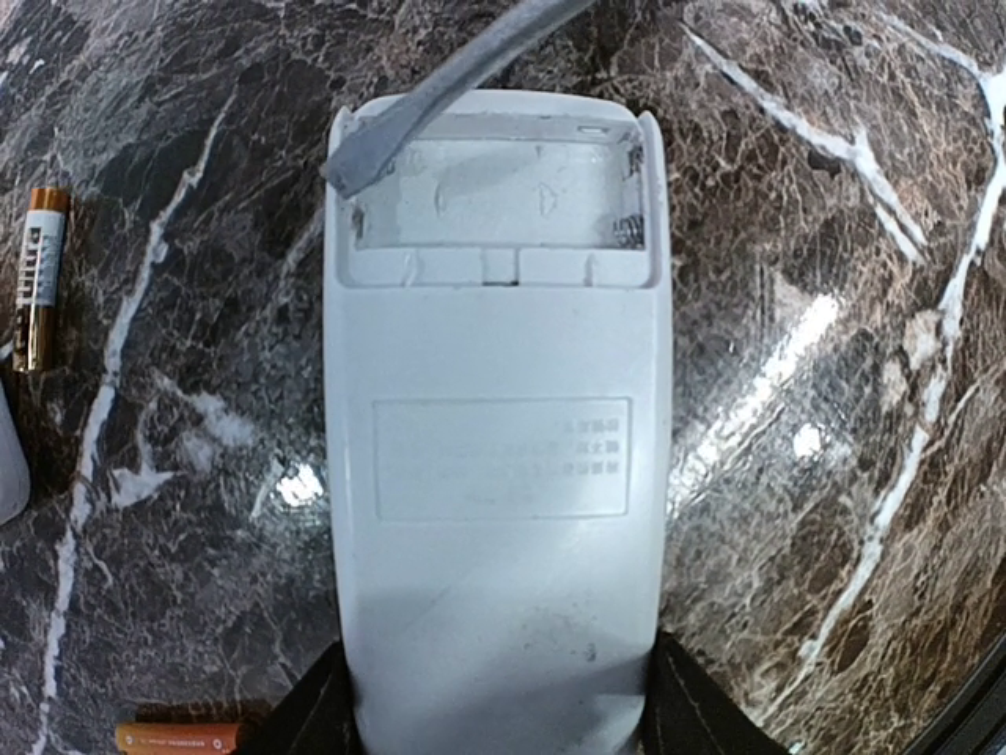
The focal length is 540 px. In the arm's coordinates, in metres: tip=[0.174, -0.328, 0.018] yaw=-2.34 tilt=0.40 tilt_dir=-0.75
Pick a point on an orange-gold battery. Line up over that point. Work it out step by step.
Orange-gold battery: at (43, 239)
Going straight down, the gripper lands at: (502, 666)
Offset right in the image ≈ -0.106 m
Offset up in the image ≈ 0.089 m
Image right, in the arm's axes = (cos(yaw), sin(yaw)) = (cos(-2.34), sin(-2.34)) = (-0.696, -0.718)
Image up, in the arm's axes = (-sin(yaw), cos(yaw)) = (0.718, -0.696)
Move = offset right × image right + offset up × image up = -0.106 × (-0.696, -0.718) + 0.089 × (0.718, -0.696) = (0.138, 0.014) m
Target = tip + move = (0.174, -0.328) + (0.138, 0.014) = (0.312, -0.314) m
Distance to move = √(0.138² + 0.014²) = 0.139 m
Already lined up (within 0.02 m)? 0.139 ≥ 0.02, so no
